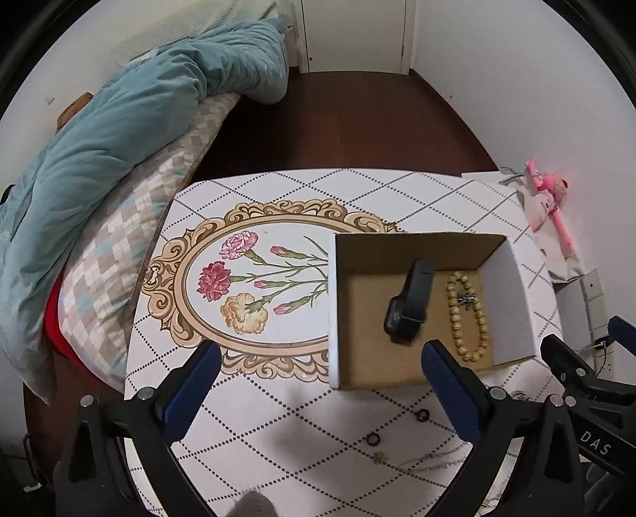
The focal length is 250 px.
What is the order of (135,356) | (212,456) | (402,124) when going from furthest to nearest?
(402,124) → (135,356) → (212,456)

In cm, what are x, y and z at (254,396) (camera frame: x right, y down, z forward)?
(-6.2, 11.9, 20.2)

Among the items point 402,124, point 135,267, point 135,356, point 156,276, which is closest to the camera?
point 135,356

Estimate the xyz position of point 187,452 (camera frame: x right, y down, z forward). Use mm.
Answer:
(-138, 189, 172)

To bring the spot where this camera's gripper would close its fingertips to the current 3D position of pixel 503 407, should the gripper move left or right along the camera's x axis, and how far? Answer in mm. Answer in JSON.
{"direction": "right", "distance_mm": 61}

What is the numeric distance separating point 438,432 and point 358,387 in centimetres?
9.7

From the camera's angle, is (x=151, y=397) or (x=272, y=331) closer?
(x=151, y=397)

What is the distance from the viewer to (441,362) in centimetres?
8.8

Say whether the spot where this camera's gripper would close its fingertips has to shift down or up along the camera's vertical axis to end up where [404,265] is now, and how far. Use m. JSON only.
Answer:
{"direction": "up", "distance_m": 0.039}

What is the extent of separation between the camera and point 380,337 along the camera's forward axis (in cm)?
22.0

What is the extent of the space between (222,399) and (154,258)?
0.683ft

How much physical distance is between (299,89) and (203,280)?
168.3cm

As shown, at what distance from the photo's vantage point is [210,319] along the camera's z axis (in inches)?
9.36

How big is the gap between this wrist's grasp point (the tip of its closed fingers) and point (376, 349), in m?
0.11

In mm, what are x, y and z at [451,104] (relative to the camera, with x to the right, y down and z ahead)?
(806, -1017, 1076)

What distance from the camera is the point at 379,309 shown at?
23.2 centimetres

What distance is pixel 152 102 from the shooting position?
273 millimetres

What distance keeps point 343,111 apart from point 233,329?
1.36 m

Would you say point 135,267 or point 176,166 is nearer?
point 135,267

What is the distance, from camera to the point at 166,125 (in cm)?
33.2

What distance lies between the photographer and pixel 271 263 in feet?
0.86

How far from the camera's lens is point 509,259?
0.18 metres

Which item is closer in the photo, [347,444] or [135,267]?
[347,444]

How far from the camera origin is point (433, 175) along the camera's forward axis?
0.31 m

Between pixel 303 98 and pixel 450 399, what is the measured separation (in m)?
1.68

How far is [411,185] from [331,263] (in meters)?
0.20

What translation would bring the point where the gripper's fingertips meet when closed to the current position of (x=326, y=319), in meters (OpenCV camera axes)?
(0.007, 0.012, 0.102)
